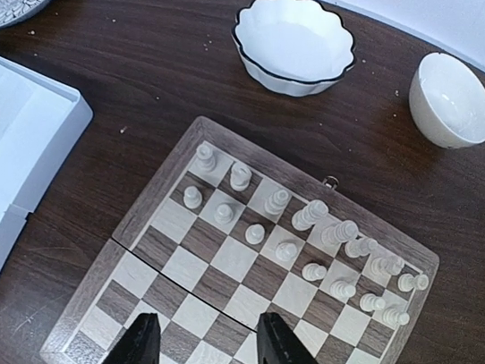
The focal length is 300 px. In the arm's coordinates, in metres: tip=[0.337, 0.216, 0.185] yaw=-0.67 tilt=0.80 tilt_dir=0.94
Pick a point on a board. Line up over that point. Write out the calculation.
Board: pixel (238, 276)
Spot straight below the gripper: (217, 302)
Error right in the image ≈ 0.017 m
Error up in the image ≈ 0.021 m
Image right, in the arm's axes = (cos(yaw), sin(yaw)) = (cos(-0.67), sin(-0.67)) = (0.784, -0.621)
Image up, in the arm's axes = (-sin(yaw), cos(yaw)) = (0.621, 0.784)
Move = error right × image right + error up × image up = 0.017 × (0.784, -0.621) + 0.021 × (0.621, 0.784) = (0.026, 0.006) m
Goal = tip + move = (0.337, 0.216) + (0.026, 0.006) = (0.363, 0.222) m
Length of the move = √(0.026² + 0.006²) = 0.027 m
Already lined up (within 0.02 m)? 0.027 ≥ 0.02, so no
